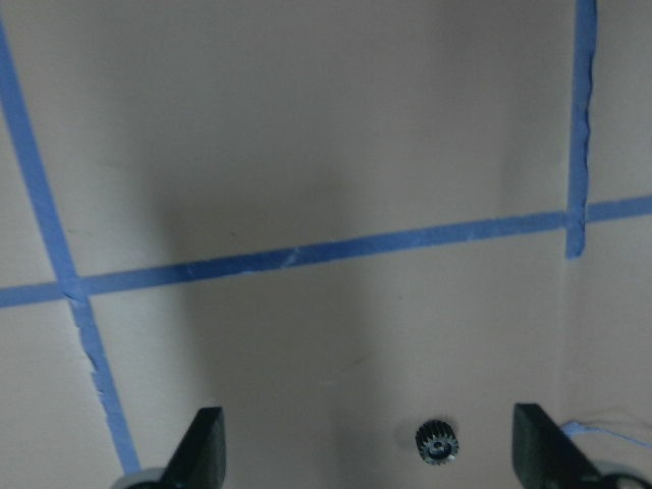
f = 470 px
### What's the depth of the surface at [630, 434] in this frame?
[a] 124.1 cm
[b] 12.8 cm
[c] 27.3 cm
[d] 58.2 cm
[c] 27.3 cm

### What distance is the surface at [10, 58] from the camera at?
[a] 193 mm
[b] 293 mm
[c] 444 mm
[a] 193 mm

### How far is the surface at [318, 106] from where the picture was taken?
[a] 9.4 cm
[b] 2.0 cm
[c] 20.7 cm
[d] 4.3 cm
[c] 20.7 cm

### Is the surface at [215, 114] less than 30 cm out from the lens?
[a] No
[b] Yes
[b] Yes

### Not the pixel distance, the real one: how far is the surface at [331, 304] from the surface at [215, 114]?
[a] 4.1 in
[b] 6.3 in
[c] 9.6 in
[a] 4.1 in

